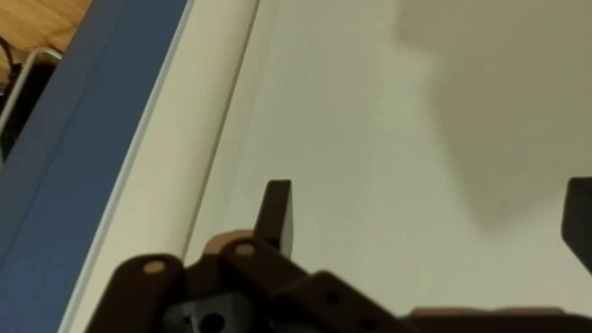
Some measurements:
Of the surface at <347, 278> and the surface at <264, 15>, the one in front from the camera's view is the surface at <347, 278>.
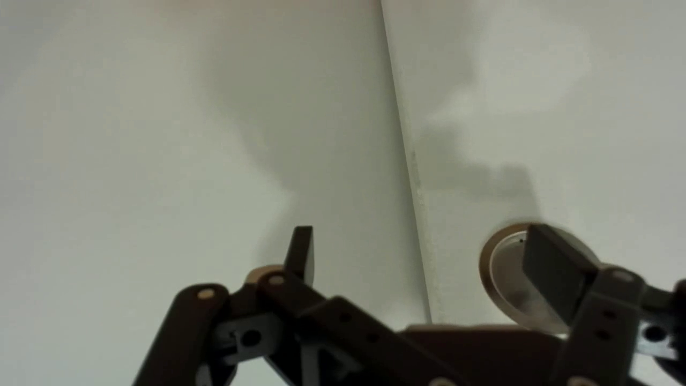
Of the surface at <367, 349> and the surface at <660, 325>, the one in front from the camera's view is the surface at <367, 349>.
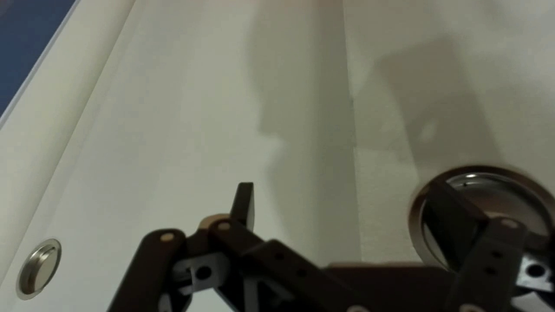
Of the surface at <49, 174> and the surface at <316, 290>, the one in front from the camera's view is the surface at <316, 290>.
